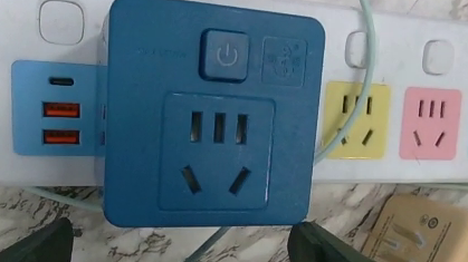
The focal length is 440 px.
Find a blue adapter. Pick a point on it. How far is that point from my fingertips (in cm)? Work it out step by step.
Where the fingertips would meet: pixel (184, 231), depth ≈ 14.9 cm
Blue adapter: pixel (212, 97), depth ≈ 11.3 cm
Ahead = object depth − fingertip depth = 11.3 − 14.9 = -3.6 cm
Right of the fingertips ≈ 0.9 cm
Down from the fingertips ≈ -3.9 cm
Total distance = √(ahead² + right² + down²) = √((-3.6)² + 0.9² + (-3.9)²) = 5.4 cm
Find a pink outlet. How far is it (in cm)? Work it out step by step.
Position in the image: (432, 109)
Opposite edges: (427, 159), (433, 89)
Apparent size = √((433 − 427)² + (159 − 89)²) = 70 px
True size ≈ 3.3 cm
Distance from the camera = focal length × true size / apparent size = 440 × 3.3 / 70 = 20.7 cm
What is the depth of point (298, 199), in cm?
12.6
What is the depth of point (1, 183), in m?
0.159
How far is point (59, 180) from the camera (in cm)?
16.4
